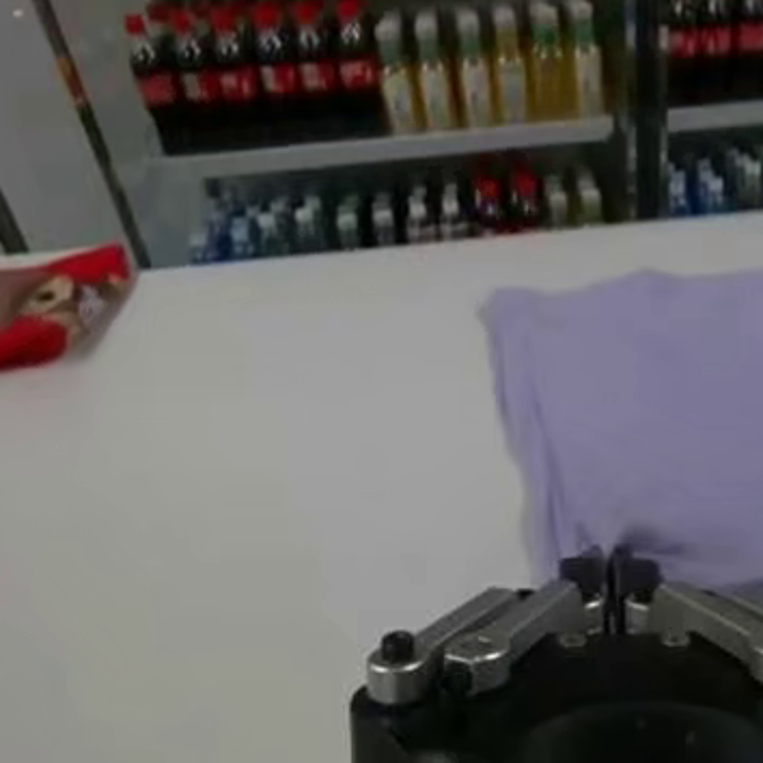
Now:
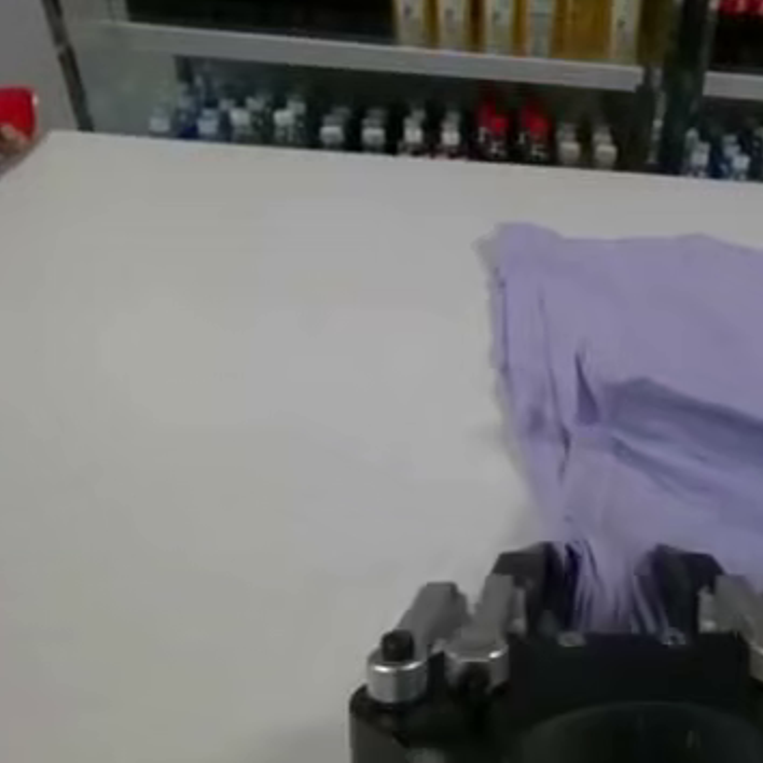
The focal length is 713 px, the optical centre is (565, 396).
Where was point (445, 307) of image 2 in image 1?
[456, 361]
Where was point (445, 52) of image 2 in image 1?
[434, 135]
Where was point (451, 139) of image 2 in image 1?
[451, 208]
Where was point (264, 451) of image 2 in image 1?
[343, 481]
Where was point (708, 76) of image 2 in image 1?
[669, 114]
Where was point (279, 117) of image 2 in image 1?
[299, 215]
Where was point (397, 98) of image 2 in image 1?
[399, 179]
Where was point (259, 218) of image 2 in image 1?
[309, 316]
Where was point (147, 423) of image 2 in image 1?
[261, 474]
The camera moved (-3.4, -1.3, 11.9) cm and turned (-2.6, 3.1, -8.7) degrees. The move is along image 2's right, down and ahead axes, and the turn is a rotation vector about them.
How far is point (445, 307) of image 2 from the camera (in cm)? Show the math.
Same point in image 1: (456, 361)
Lens distortion: small
With the camera's turn undone = (456, 361) rotated by (2.6, -3.1, 8.7) degrees = (425, 309)
Shift in x = 425 - 445 = -20 px
Pixels from centre = 425 - 565 = -140 px
Depth = (focal length * move right - pixels from centre * move ahead) / shift = (713 * (-3.4) - (-140) * 11.9) / (-20) = (-2424.2 - (-1666)) / (-20) = -758.2 / (-20) = 37.9 cm
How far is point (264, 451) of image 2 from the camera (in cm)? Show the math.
Same point in image 1: (343, 481)
Lens distortion: small
With the camera's turn undone = (343, 481) rotated by (2.6, -3.1, 8.7) degrees = (293, 412)
Shift in y = 412 - 451 = -39 px
Pixels from centre = 412 - 396 = 16 px
Depth = (focal length * move down - pixels from centre * move ahead) / shift = (713 * (-1.3) - 16 * 11.9) / (-39) = (-926.9 - 190.4) / (-39) = -1117.3 / (-39) = 28.6 cm
